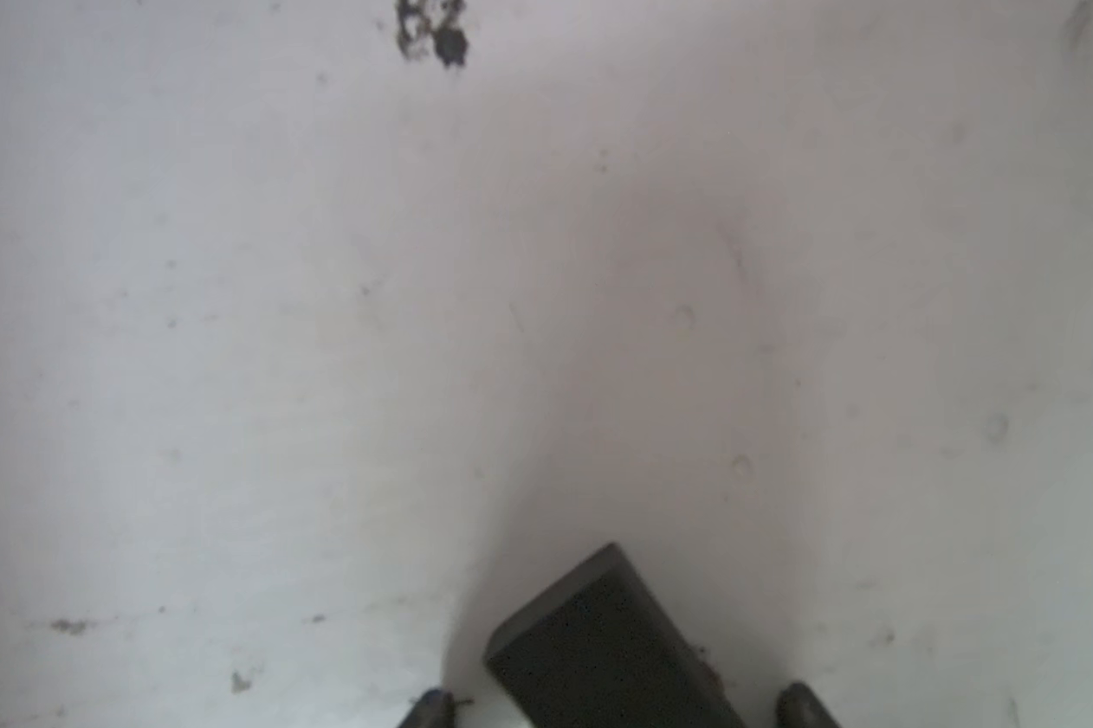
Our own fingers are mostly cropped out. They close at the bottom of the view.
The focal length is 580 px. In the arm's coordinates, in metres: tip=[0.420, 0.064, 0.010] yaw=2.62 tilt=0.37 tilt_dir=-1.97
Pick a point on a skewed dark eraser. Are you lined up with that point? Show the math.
Skewed dark eraser: at (626, 725)
Going straight down, the gripper lands at: (618, 719)
Error right in the image ≈ 0.002 m
Error up in the image ≈ 0.005 m
Image right, in the arm's axes = (cos(yaw), sin(yaw)) = (cos(2.62), sin(2.62)) = (-0.867, 0.498)
Image up, in the arm's axes = (-sin(yaw), cos(yaw)) = (-0.498, -0.867)
Move = error right × image right + error up × image up = 0.002 × (-0.867, 0.498) + 0.005 × (-0.498, -0.867) = (-0.004, -0.003) m
New position = tip + move = (0.420, 0.064) + (-0.004, -0.003) = (0.416, 0.061) m
Length of the move = √((-0.004)² + (-0.003)²) = 0.005 m
Lined up (within 0.02 m)? 0.005 < 0.02, so yes
